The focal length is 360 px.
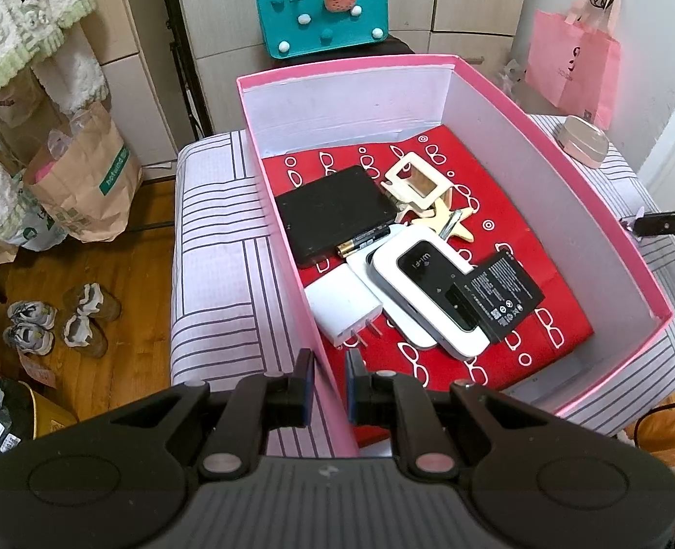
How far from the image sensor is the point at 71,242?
1.124 m

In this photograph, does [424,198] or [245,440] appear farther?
[424,198]

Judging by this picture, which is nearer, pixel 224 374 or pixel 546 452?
pixel 546 452

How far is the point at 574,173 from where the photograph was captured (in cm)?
20.8

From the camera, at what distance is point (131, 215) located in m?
1.153

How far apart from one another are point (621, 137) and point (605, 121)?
2.33 inches

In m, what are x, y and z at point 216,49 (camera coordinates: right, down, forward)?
(-0.324, -0.609, 0.809)

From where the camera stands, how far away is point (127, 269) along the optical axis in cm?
106.8

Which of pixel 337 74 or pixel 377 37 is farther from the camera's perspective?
pixel 377 37

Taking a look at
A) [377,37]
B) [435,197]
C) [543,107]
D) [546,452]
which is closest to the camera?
[546,452]

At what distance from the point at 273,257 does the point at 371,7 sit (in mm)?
732

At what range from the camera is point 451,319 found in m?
0.226

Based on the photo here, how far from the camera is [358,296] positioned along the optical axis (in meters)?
0.243

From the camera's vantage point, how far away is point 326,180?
29.2 cm

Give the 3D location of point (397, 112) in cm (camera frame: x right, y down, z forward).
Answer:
(5.9, -15.7, 32.5)

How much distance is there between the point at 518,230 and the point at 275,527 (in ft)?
0.952

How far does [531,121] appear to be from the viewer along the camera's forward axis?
0.233 m

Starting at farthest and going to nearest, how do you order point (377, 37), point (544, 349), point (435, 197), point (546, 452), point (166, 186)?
point (166, 186) > point (377, 37) > point (435, 197) > point (544, 349) > point (546, 452)

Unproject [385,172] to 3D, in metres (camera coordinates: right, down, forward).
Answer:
(0.045, -0.095, 0.326)

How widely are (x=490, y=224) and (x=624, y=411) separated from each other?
0.673 feet

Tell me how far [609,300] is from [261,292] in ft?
0.847

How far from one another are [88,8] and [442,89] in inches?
34.89

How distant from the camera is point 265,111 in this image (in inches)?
11.14
